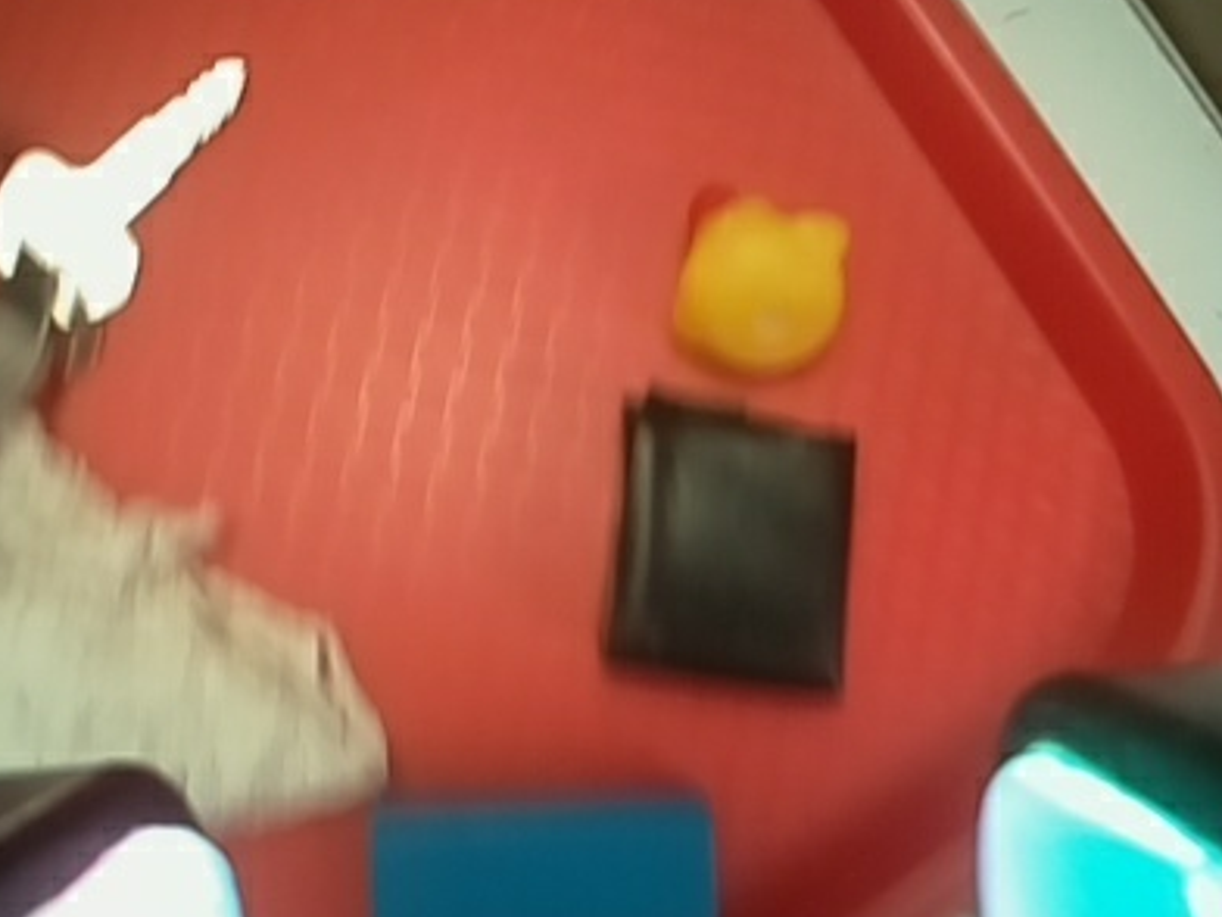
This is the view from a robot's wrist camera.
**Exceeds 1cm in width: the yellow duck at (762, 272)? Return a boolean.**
True

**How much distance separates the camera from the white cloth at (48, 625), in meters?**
0.18m

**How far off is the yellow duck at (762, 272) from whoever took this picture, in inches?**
8in

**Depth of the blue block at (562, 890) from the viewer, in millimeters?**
181mm

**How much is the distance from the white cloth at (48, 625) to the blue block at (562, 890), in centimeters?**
10cm

